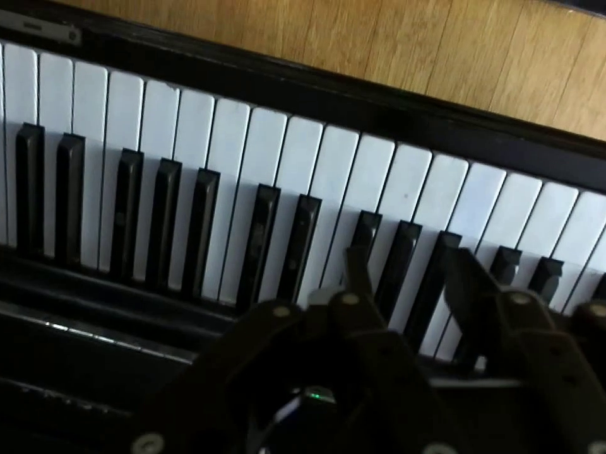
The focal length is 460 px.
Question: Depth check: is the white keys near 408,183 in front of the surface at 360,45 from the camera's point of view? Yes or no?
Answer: Yes

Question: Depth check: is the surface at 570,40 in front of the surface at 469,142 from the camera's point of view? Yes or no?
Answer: No

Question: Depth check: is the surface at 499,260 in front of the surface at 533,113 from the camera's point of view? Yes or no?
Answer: Yes

